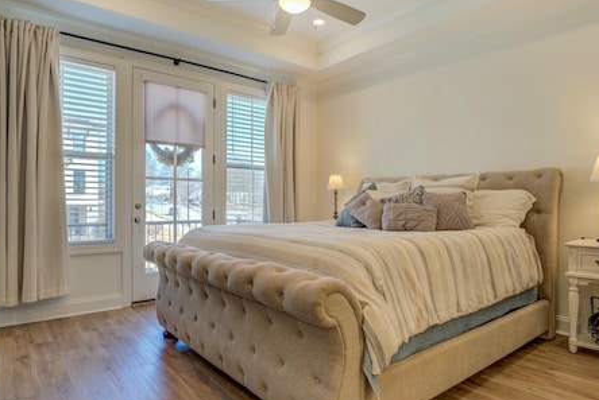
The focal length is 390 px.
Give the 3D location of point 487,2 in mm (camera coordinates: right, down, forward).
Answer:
(1531, -1606, 3177)

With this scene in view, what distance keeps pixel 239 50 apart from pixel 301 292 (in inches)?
139

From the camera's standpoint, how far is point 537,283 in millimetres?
2861

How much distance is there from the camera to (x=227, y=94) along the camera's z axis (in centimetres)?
468

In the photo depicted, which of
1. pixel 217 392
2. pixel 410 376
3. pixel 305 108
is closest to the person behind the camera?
pixel 410 376

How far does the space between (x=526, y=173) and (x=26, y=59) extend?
426 cm

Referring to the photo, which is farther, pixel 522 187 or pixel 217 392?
pixel 522 187

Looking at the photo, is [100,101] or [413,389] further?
[100,101]

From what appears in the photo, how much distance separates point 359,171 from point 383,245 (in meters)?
3.05

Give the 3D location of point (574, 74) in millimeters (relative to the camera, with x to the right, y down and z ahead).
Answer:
(2185, -994, 3079)

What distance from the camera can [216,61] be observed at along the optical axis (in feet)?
14.8

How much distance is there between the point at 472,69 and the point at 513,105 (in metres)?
0.56

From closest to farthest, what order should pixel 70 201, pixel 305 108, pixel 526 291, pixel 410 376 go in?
pixel 410 376, pixel 526 291, pixel 70 201, pixel 305 108

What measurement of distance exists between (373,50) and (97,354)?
150 inches

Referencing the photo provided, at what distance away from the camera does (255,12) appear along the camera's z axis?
4.10 m

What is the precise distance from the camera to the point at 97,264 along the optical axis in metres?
3.77

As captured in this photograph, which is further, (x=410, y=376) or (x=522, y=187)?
(x=522, y=187)

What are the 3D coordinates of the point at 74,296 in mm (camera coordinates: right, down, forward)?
(-2083, 907, 3641)

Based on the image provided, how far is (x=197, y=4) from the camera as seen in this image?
3.89 m

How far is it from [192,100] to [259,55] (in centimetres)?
91

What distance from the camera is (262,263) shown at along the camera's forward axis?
191cm

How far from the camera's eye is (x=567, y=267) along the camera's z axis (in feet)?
9.99

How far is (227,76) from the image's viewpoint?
4641 mm
